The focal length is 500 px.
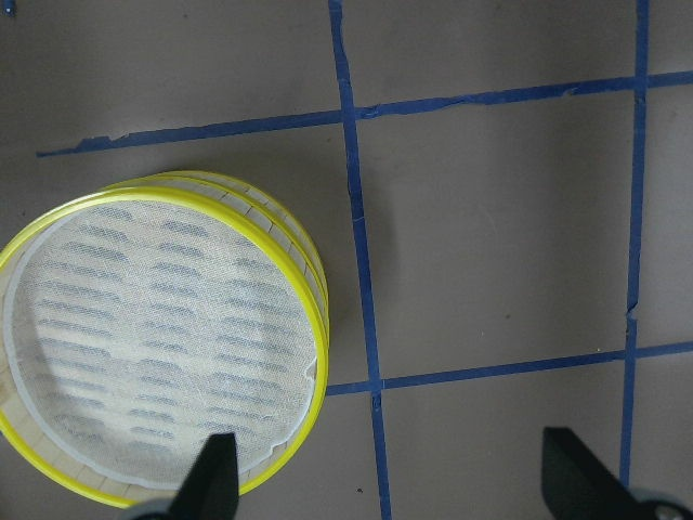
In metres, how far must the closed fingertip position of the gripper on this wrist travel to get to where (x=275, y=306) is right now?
0.197

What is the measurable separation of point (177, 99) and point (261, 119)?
66 millimetres

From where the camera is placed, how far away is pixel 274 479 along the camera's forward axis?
1.586 feet

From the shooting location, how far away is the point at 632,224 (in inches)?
17.00

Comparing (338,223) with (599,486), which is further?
(338,223)

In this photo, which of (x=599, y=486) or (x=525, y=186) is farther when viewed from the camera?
(x=525, y=186)

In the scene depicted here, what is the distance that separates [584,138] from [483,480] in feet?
1.089

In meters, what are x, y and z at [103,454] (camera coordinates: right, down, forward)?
(-0.174, 0.138, 0.355)

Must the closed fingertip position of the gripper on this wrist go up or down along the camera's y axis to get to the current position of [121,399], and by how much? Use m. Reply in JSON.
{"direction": "down", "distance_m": 0.041}

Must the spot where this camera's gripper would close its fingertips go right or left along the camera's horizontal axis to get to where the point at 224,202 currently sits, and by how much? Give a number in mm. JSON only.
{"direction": "left", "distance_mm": 91}

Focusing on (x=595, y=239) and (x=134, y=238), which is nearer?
(x=134, y=238)

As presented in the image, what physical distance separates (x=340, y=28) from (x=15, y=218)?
0.301m

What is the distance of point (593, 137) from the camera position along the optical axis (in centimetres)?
41.1

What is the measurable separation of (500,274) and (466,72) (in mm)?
171

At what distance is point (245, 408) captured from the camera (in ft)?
1.195

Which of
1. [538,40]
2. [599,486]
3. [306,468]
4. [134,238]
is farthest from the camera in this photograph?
[306,468]

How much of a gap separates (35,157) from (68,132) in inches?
1.36

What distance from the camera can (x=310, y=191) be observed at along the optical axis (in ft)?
1.354

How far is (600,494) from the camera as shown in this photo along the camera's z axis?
0.112m

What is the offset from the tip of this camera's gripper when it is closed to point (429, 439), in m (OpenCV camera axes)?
(0.065, 0.113, 0.319)

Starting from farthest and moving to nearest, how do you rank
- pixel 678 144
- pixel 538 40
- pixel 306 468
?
pixel 306 468
pixel 678 144
pixel 538 40

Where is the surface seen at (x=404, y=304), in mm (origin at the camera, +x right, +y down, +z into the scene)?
(49, 39, 442)

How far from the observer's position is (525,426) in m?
0.479

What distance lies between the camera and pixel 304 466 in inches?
18.92

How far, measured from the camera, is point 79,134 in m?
0.394

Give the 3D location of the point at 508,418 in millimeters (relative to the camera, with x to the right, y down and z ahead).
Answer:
(151, 150, 476)

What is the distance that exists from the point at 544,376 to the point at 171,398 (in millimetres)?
325
